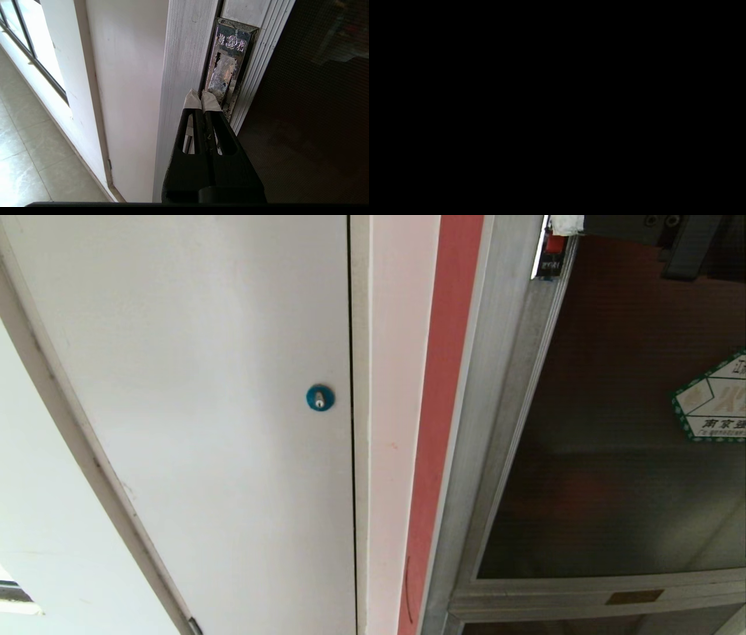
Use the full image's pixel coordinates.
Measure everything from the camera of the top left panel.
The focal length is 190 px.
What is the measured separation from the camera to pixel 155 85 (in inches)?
18.39

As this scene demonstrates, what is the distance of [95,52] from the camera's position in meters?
0.612

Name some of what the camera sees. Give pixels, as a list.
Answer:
- worn metal latch plate [226, 69]

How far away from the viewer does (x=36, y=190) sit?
1.396 m

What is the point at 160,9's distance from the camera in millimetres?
360

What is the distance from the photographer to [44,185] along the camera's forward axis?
1431mm

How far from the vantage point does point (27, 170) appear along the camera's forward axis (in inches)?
59.46

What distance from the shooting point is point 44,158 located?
1.610 meters

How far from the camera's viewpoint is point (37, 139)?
1750mm
